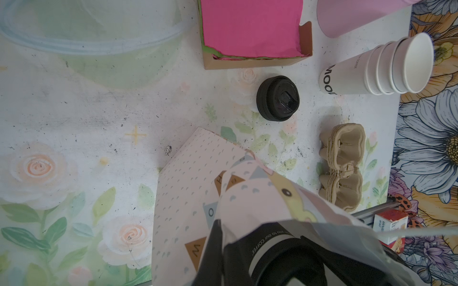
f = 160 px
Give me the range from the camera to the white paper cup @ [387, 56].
11in
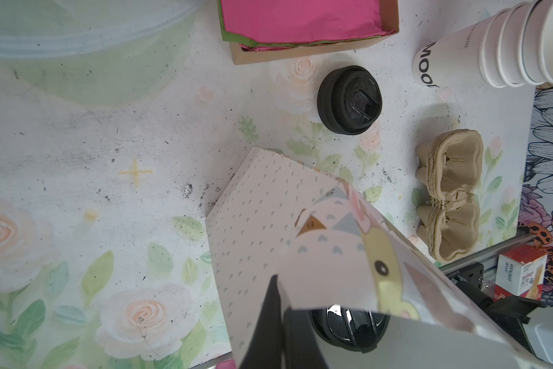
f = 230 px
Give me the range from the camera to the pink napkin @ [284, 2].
10in
